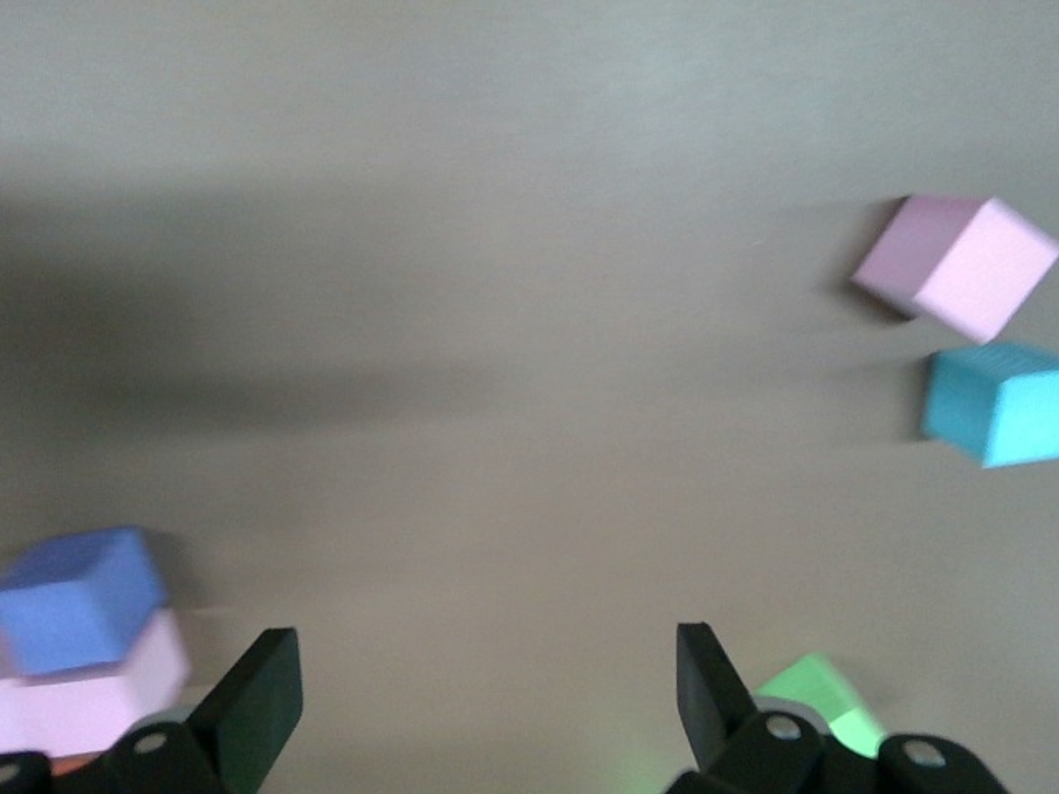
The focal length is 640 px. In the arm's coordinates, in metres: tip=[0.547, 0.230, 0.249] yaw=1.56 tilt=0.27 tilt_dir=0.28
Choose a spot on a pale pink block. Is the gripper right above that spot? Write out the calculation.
Pale pink block: at (75, 712)
Where the gripper would land: (478, 345)
Offset right in the image ≈ -0.259 m
Offset up in the image ≈ -0.208 m
Image right, in the arm's axes = (cos(yaw), sin(yaw)) = (cos(1.56), sin(1.56)) = (0.011, 1.000)
Image up, in the arm's axes = (-sin(yaw), cos(yaw)) = (-1.000, 0.011)
Move = offset right × image right + offset up × image up = -0.259 × (0.011, 1.000) + (-0.208) × (-1.000, 0.011) = (0.205, -0.261) m
New position = tip + move = (0.547, 0.230) + (0.205, -0.261) = (0.752, -0.031) m
Distance to move = √(0.205² + (-0.261)²) = 0.332 m
Lined up (within 0.02 m)? 0.332 ≥ 0.02, so no
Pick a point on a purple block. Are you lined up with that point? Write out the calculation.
Purple block: at (957, 260)
Where the gripper would land: (478, 345)
Offset right in the image ≈ 0.260 m
Offset up in the image ≈ 0.057 m
Image right, in the arm's axes = (cos(yaw), sin(yaw)) = (cos(1.56), sin(1.56)) = (0.011, 1.000)
Image up, in the arm's axes = (-sin(yaw), cos(yaw)) = (-1.000, 0.011)
Move = offset right × image right + offset up × image up = 0.260 × (0.011, 1.000) + 0.057 × (-1.000, 0.011) = (-0.054, 0.261) m
New position = tip + move = (0.547, 0.230) + (-0.054, 0.261) = (0.493, 0.491) m
Distance to move = √((-0.054)² + 0.261²) = 0.267 m
Lined up (within 0.02 m)? 0.267 ≥ 0.02, so no
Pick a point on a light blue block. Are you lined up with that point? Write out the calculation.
Light blue block: at (995, 392)
Where the gripper would land: (478, 345)
Offset right in the image ≈ 0.313 m
Offset up in the image ≈ -0.026 m
Image right, in the arm's axes = (cos(yaw), sin(yaw)) = (cos(1.56), sin(1.56)) = (0.011, 1.000)
Image up, in the arm's axes = (-sin(yaw), cos(yaw)) = (-1.000, 0.011)
Move = offset right × image right + offset up × image up = 0.313 × (0.011, 1.000) + (-0.026) × (-1.000, 0.011) = (0.029, 0.313) m
New position = tip + move = (0.547, 0.230) + (0.029, 0.313) = (0.576, 0.543) m
Distance to move = √(0.029² + 0.313²) = 0.314 m
Lined up (within 0.02 m)? 0.314 ≥ 0.02, so no
